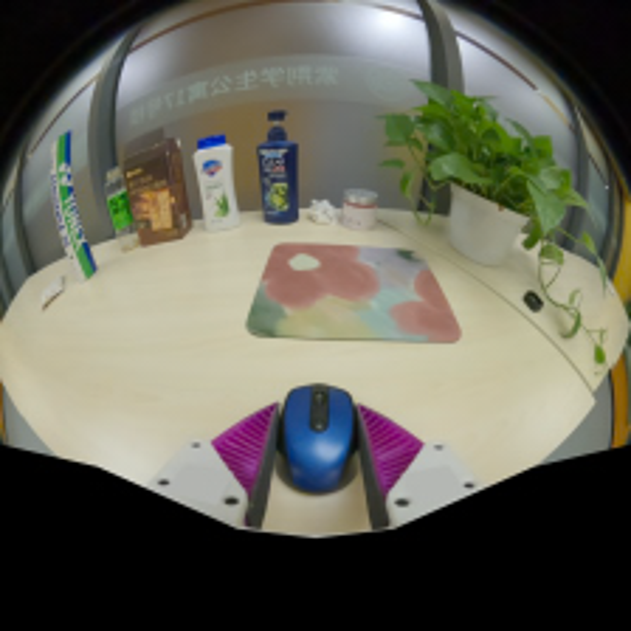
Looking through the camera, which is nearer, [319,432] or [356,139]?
[319,432]

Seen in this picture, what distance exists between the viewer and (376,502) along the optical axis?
68 mm

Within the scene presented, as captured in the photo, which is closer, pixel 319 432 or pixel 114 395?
pixel 319 432

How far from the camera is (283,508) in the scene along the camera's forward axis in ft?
0.454

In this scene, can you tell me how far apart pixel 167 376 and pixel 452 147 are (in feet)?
1.574

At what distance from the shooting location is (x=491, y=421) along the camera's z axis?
0.594 ft

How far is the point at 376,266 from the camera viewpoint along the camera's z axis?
361mm

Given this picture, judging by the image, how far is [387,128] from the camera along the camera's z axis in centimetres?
34.8

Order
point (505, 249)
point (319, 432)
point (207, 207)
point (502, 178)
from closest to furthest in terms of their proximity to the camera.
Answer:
1. point (319, 432)
2. point (502, 178)
3. point (505, 249)
4. point (207, 207)

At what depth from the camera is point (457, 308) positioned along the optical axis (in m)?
0.300

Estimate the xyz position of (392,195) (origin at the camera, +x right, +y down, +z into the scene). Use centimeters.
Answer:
(21.8, -33.6, 61.7)

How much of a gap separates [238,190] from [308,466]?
66.0 cm

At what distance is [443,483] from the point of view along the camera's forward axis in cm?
6.4

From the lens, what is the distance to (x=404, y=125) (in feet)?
1.061

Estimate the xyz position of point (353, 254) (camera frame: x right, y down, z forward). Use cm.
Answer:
(6.0, -9.6, 38.4)

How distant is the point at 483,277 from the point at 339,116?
1.642ft

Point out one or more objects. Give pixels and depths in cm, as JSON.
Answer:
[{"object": "mouse mat", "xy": [353, 288], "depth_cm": 31.9}, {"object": "pale wooden desk", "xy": [142, 353], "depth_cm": 23.7}, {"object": "blue bottle", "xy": [277, 170], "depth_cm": 39.5}, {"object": "potted plant", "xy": [494, 170], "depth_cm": 22.4}, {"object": "brown box", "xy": [156, 198], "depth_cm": 37.7}, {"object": "white carton", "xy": [215, 181], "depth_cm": 39.3}]

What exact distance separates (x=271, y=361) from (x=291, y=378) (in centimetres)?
2.8
